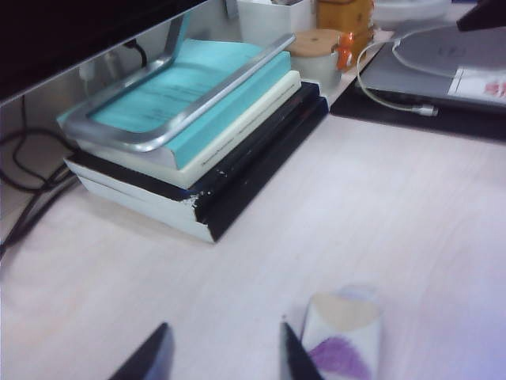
1. Is it a move to the right to line the TCP up with the packet seen at [344, 336]?
yes
2. Measured only along the gripper's pointing direction, how far away from the fingertips is the packet seen at [344, 336]?
0.105 m
3. vertical offset, wrist-cam image, gripper line to the packet seen at [344, 336]
0.129 m down
